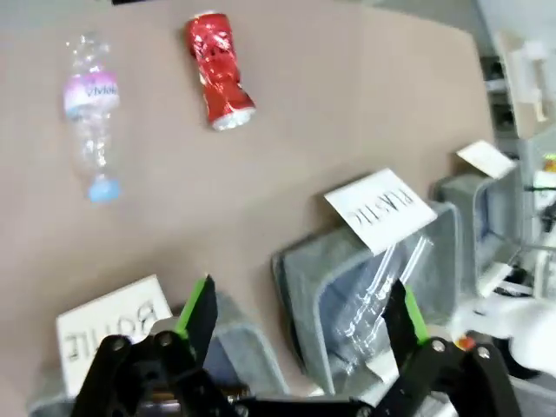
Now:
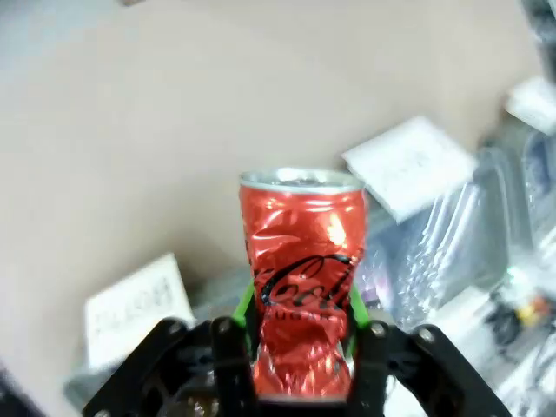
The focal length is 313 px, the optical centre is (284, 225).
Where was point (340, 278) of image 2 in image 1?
moved
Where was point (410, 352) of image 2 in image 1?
on the gripper
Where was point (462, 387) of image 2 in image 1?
on the gripper
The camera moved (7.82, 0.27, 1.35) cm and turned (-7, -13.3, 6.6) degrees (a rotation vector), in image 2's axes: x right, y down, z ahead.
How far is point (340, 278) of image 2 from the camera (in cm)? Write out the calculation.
Match in image 1: it moved, so can't triangulate
Depth: about 12.2 cm
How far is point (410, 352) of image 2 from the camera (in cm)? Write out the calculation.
Match in image 1: it moves with the camera, so can't triangulate
Depth: about 10.4 cm
